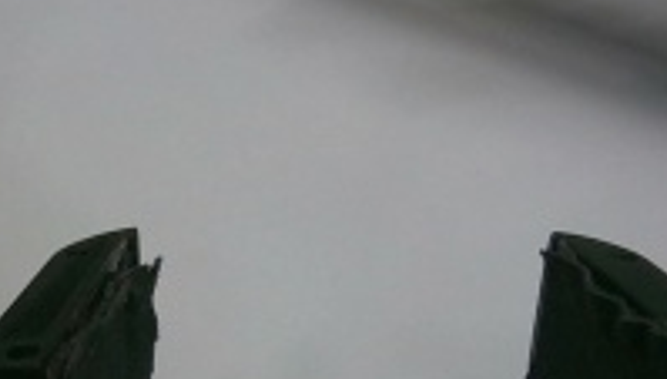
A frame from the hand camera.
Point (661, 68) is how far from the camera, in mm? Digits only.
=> 344
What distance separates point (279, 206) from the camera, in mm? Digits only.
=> 252
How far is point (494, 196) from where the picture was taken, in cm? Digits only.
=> 26.5
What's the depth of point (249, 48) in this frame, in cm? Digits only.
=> 33.1
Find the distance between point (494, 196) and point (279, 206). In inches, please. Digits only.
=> 3.0
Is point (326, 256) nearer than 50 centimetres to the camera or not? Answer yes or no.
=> yes
